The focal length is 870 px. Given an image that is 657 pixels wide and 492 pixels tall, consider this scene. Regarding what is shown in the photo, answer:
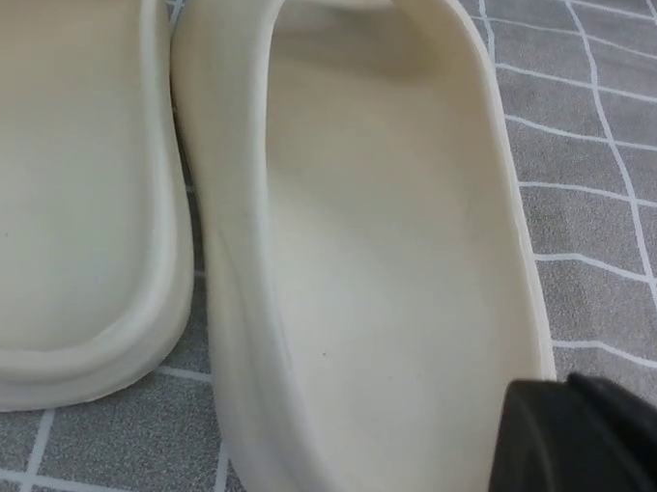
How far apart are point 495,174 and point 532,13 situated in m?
0.198

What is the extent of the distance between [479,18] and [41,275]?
0.887 feet

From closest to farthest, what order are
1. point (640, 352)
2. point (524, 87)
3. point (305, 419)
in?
point (305, 419), point (640, 352), point (524, 87)

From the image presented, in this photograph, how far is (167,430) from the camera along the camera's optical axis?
23.2 cm

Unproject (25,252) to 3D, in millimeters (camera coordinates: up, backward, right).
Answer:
(-2, -241, -86)

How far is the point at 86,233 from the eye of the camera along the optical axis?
0.812 feet

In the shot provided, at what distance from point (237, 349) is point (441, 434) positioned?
57 millimetres

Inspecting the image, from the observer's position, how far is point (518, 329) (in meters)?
0.252

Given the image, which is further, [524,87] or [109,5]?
[524,87]

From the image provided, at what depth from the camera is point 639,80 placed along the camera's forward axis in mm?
421

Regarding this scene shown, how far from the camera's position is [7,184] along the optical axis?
0.256 meters

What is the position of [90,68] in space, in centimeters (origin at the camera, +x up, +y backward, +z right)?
(6.1, -29.0, -8.1)

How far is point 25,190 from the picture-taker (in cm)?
25.7

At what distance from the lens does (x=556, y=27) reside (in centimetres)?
43.9

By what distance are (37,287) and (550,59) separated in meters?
0.274

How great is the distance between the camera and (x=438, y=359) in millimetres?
250

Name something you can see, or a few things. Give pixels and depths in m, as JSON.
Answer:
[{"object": "cream slipper", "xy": [371, 241], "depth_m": 0.275}]

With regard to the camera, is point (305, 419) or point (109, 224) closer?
point (305, 419)
